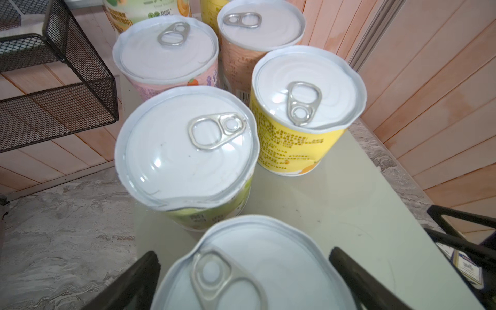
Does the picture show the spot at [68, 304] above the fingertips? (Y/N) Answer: N.
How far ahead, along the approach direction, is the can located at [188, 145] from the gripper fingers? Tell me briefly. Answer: 1.0 in or so.
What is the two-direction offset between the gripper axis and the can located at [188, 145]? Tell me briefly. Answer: It's 1.1 in to the left and 2.0 in up.
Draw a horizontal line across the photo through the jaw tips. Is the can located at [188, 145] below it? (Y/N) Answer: N.
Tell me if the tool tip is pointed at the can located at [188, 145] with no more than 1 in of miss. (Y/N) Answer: N.
